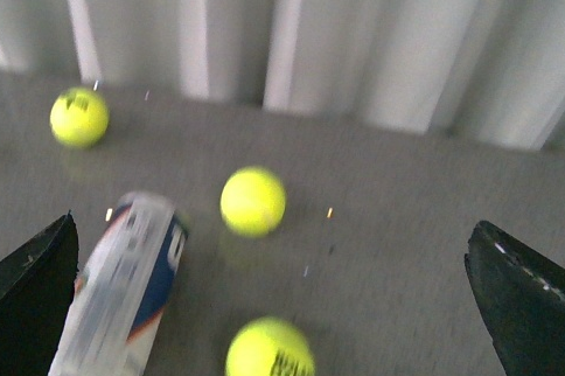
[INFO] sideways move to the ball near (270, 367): Right: 22 millimeters
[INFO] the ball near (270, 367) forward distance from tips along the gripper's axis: 129 millimeters
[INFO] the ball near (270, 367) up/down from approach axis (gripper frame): Down: 252 millimeters
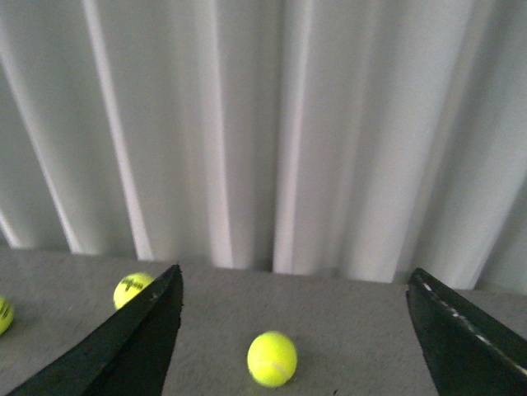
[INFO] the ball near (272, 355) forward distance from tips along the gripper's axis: 194 millimeters
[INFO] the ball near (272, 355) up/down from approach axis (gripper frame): Down: 317 millimeters
